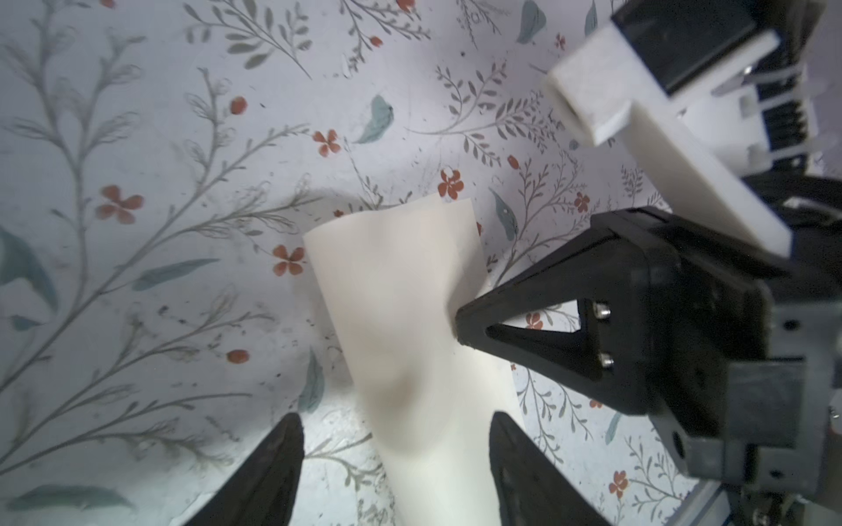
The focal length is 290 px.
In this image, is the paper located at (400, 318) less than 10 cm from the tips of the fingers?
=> yep
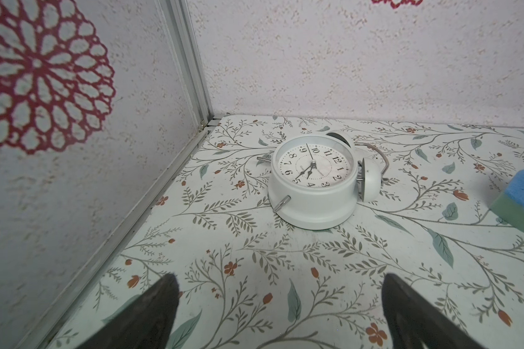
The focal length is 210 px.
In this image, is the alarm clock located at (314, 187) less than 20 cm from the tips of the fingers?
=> yep
